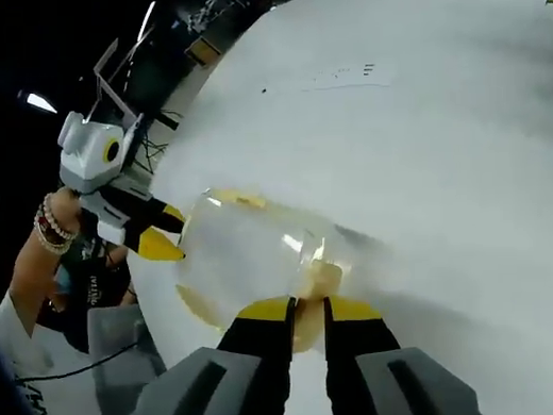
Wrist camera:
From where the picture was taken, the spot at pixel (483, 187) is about 12cm away.
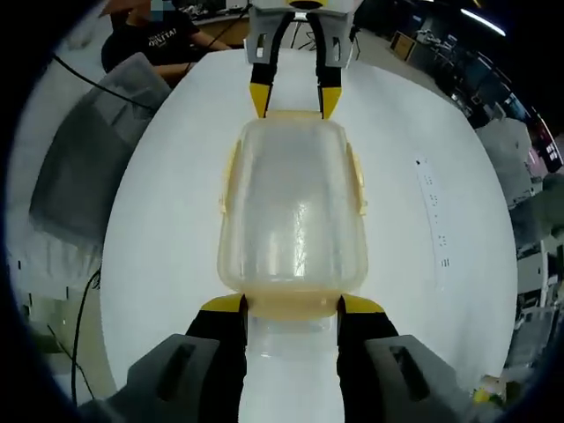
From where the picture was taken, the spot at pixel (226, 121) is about 30cm away.
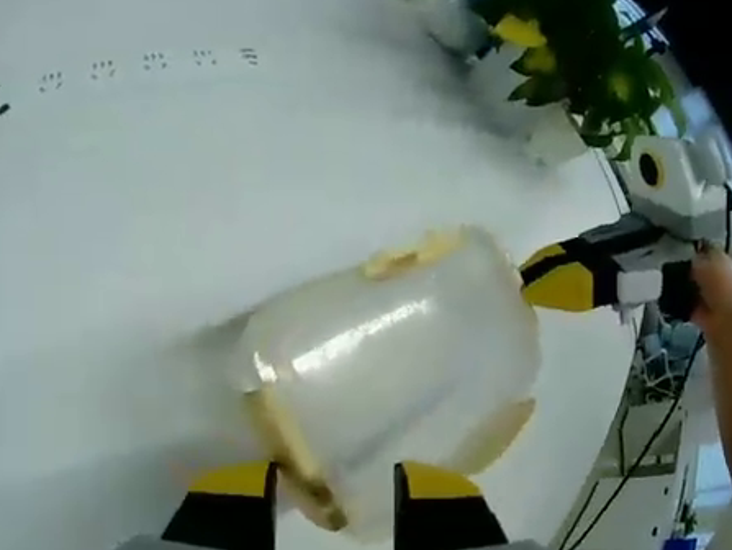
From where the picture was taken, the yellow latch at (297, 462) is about 10cm away.
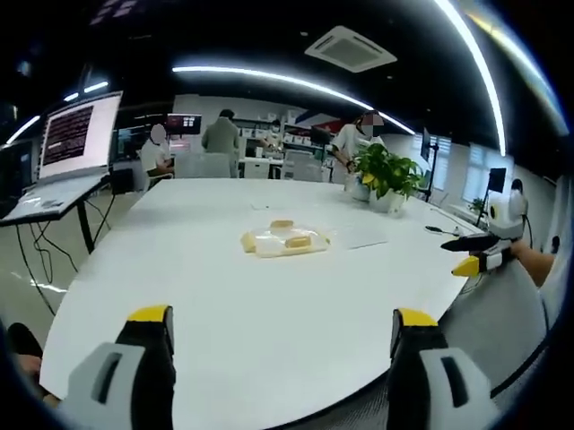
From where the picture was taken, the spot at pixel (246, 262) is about 35cm away.
